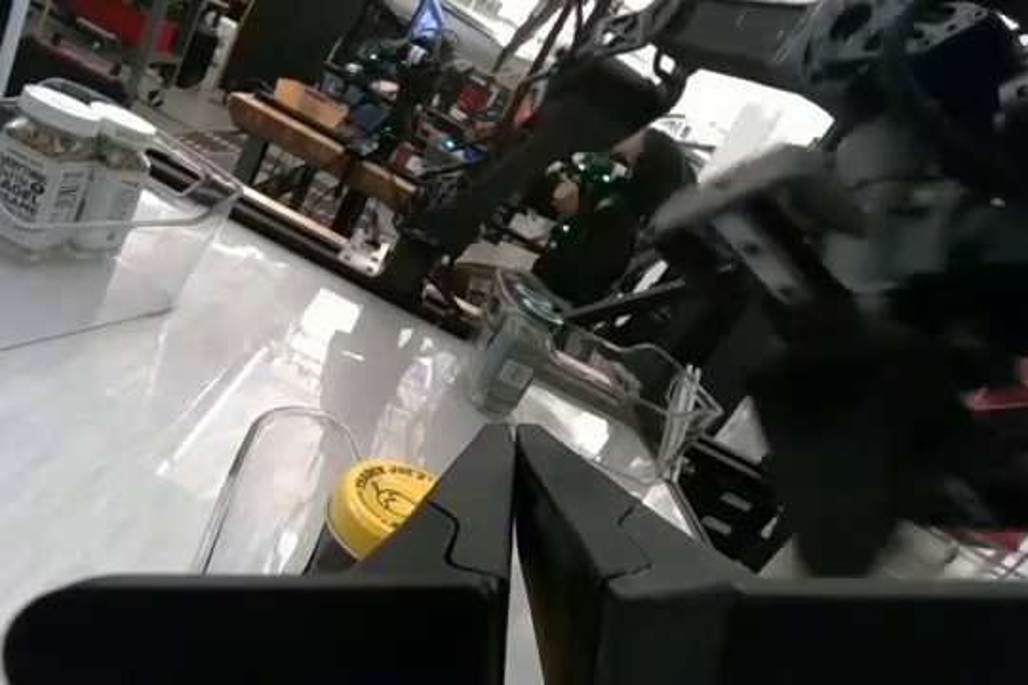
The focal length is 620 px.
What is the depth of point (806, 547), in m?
0.189
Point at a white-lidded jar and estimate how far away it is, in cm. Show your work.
Pixel: (44, 141)
Opposite edges: (18, 245), (61, 93)
Size in pixels = √((61 − 18)² + (245 − 93)²) = 158 px
True size ≈ 10.7 cm
Depth = focal length × true size / size in pixels = 620 × 10.7 / 158 = 42.0 cm
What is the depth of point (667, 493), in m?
0.681
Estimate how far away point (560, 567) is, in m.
0.073
